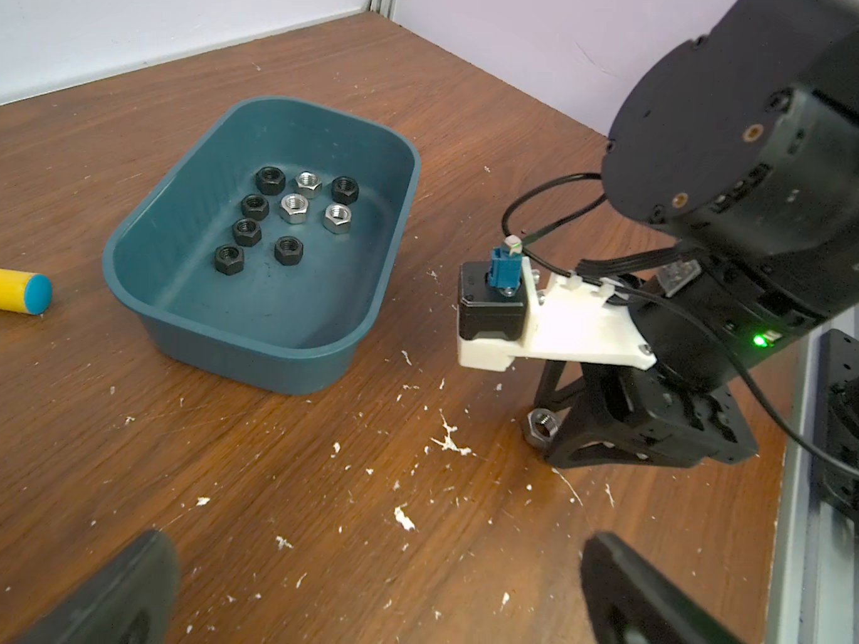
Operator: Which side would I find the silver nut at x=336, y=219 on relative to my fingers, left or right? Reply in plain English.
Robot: In this image, the silver nut at x=336, y=219 sits on the gripper's left.
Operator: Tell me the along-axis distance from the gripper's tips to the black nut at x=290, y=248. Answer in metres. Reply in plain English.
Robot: The approach depth from the fingertips to the black nut at x=290, y=248 is about 0.273 metres.
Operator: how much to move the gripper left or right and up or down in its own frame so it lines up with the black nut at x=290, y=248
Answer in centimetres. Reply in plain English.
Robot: The in-plane displacement from the gripper axis to the black nut at x=290, y=248 amounts to 6.9 centimetres left and 3.6 centimetres down.
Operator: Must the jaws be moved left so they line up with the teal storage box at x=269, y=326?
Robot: Yep.
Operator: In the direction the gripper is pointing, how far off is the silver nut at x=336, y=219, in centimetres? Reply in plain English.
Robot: The forward distance from the fingertips along the gripper's axis to the silver nut at x=336, y=219 is 30.1 centimetres.
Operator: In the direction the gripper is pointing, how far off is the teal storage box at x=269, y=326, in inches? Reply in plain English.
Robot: Measured along the approach axis, the fingertips are short of the teal storage box at x=269, y=326 by 8.0 inches.
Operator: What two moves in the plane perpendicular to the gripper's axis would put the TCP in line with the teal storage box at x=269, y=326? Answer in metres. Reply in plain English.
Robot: To center the teal storage box at x=269, y=326 on the tool axis, the gripper moves 0.075 metres left and 0.067 metres down.
